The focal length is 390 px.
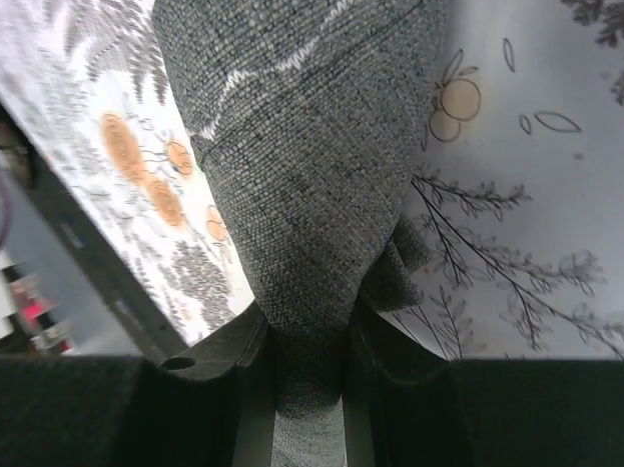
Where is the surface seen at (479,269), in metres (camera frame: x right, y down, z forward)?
(0.048, 0.010, 0.113)

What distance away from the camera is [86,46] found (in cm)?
19.8

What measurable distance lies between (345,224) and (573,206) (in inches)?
2.12

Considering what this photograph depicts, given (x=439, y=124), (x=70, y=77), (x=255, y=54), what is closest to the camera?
(x=255, y=54)

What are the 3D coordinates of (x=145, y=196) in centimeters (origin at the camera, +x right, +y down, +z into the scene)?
(-9.8, -2.2, 23.2)

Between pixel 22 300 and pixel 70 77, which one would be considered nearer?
pixel 70 77

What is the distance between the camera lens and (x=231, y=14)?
0.07 meters

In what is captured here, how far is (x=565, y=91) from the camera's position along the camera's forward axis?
8.2 centimetres

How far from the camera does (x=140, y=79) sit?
181 millimetres

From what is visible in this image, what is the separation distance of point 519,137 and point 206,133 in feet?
0.23

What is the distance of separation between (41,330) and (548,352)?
833mm

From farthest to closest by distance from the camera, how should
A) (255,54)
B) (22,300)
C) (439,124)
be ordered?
(22,300)
(439,124)
(255,54)

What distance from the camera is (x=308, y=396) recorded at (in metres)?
0.11

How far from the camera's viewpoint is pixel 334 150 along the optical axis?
3.08 inches

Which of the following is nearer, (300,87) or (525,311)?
(300,87)

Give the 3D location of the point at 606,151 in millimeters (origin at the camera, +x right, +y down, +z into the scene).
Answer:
(62, -17, 82)

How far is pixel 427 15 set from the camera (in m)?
0.07

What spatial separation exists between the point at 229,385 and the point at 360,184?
0.159 ft

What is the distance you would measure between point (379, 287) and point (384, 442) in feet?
0.23

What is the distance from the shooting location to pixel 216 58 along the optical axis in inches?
2.86

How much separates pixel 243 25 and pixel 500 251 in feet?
0.28

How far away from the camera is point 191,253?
0.23 m
